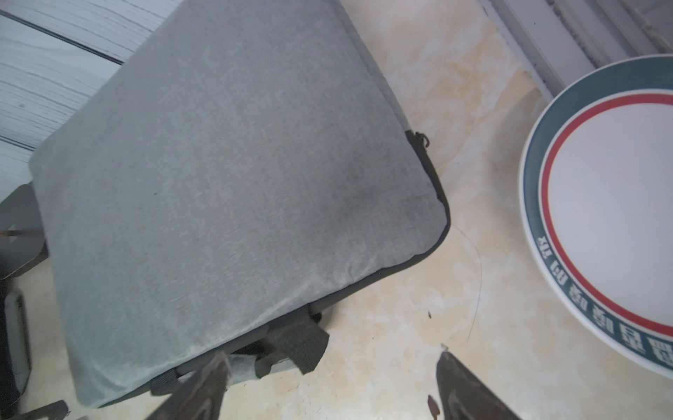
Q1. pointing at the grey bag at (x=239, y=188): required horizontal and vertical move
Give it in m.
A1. left by 0.073 / up by 0.026

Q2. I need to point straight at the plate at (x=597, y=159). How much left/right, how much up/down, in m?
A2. right by 0.172 / up by 0.051

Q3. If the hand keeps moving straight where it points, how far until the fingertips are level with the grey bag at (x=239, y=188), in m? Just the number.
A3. 0.108

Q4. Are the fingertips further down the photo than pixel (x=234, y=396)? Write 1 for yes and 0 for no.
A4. 0

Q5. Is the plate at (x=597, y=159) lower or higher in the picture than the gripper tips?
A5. higher

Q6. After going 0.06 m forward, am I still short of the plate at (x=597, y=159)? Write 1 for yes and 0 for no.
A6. 1

